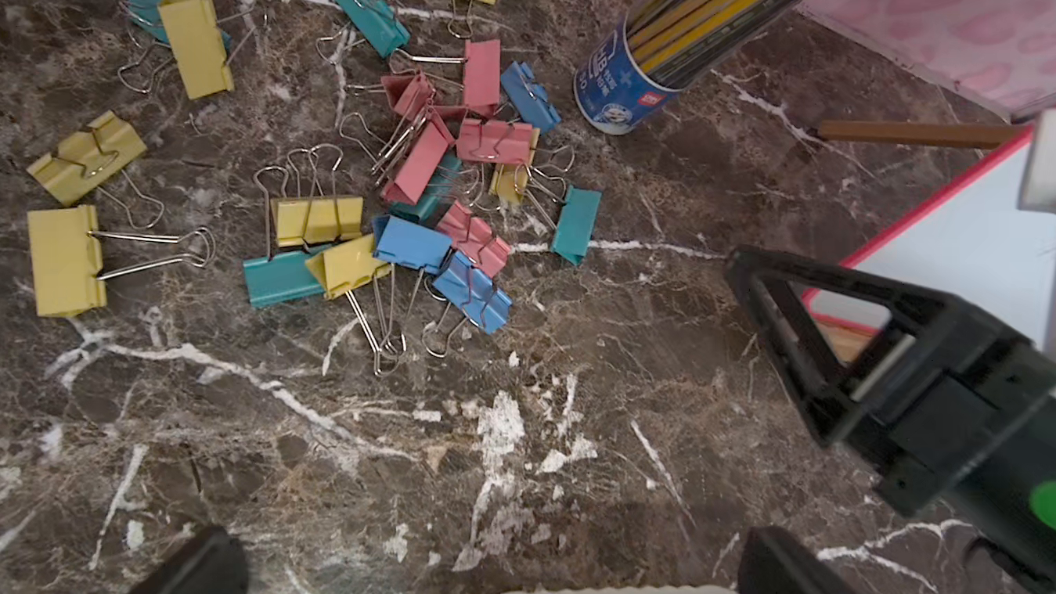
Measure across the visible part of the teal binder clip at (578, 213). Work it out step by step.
Physical size ≈ 5.3 cm
Endpoints: (566, 259), (585, 189)
Size in the image = √((585 - 566)² + (259 - 189)²) = 73 px
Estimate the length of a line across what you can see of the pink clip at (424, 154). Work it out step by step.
Physical size ≈ 5.8 cm
Endpoints: (397, 202), (443, 123)
Size in the image = √((443 - 397)² + (202 - 123)²) = 91 px
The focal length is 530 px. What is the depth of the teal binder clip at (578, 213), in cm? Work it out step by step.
Depth = focal length · physical size / size in the image = 530 · 5.3 / 73 = 38.5 cm
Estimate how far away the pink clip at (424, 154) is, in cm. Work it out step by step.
Depth = focal length · physical size / size in the image = 530 · 5.8 / 91 = 33.8 cm
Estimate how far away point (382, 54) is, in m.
0.367
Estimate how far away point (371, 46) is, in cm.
37.2
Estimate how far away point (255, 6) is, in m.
0.347
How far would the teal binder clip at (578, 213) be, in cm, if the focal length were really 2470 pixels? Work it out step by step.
Depth = focal length · physical size / size in the image = 2470 · 5.3 / 73 = 179.3 cm
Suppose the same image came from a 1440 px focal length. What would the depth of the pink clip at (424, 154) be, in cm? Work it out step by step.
Depth = focal length · physical size / size in the image = 1440 · 5.8 / 91 = 91.8 cm
